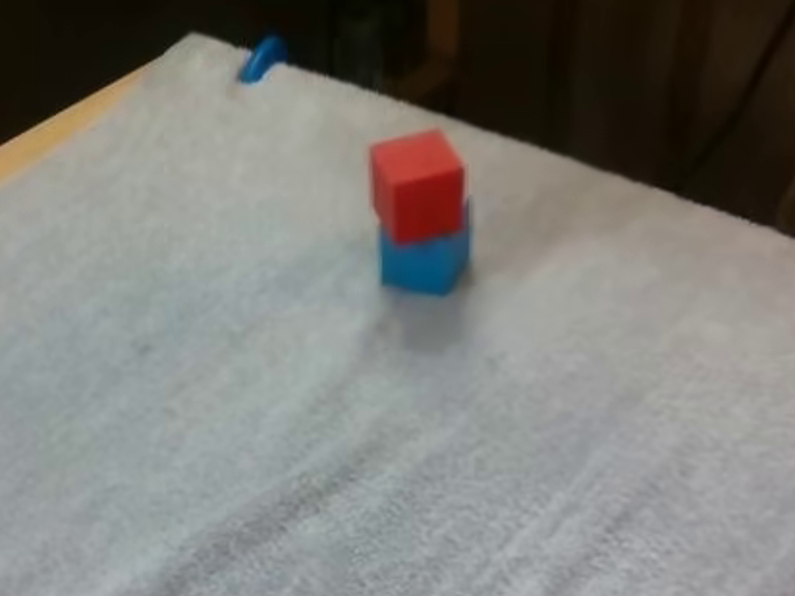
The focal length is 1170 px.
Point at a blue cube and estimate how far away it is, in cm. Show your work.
Pixel: (423, 263)
Opposite edges: (381, 248), (469, 248)
Size in pixels = 469 - 381 = 88 px
Real size ≈ 4.7 cm
Distance from the camera = focal length · real size / size in pixels = 1170 · 4.7 / 88 = 62.5 cm
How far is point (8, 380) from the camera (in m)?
0.574
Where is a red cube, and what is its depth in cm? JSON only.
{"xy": [417, 172], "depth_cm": 58.3}
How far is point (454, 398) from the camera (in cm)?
55.2
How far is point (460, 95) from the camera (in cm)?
173.1
